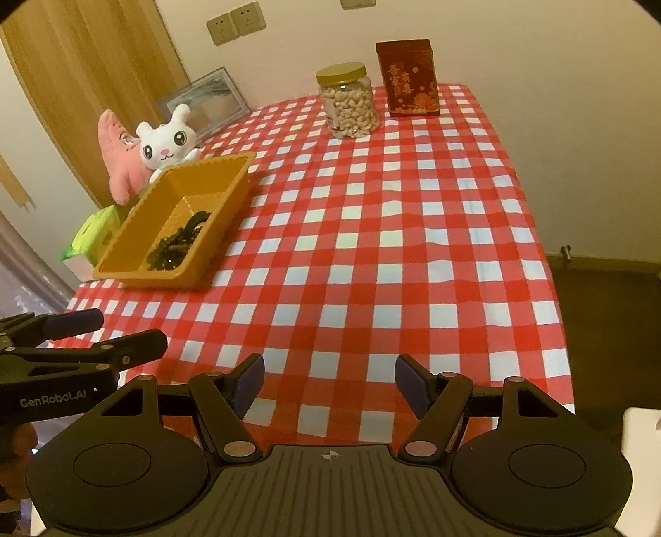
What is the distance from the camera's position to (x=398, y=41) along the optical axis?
1.432ft

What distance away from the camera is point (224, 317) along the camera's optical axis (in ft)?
1.189

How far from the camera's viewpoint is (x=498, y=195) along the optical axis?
0.374 meters

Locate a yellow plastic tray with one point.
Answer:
[231,178]

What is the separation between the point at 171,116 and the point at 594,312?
1.683m

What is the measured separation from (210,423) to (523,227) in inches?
15.64

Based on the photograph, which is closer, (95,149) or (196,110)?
(95,149)

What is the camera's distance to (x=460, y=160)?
0.442m

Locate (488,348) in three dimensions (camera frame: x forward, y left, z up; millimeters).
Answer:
(258, -149, -59)

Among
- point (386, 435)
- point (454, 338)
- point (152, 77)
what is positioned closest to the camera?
point (386, 435)

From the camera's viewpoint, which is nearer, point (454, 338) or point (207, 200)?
point (454, 338)

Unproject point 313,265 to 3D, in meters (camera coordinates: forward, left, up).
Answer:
(0.378, 0.019, 0.024)

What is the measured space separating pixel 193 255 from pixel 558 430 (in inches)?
14.97

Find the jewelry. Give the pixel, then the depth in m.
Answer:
[180,244], 0.418 m

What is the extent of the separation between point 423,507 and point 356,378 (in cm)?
24.1

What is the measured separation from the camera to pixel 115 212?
0.513 m

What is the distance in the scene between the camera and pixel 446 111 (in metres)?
0.560

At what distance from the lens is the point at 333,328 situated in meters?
0.316

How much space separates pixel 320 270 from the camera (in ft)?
1.214
